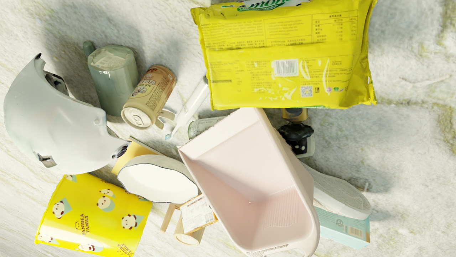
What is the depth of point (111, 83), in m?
0.56
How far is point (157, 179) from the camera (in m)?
0.81
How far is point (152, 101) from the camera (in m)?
0.55
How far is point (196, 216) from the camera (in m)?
0.83
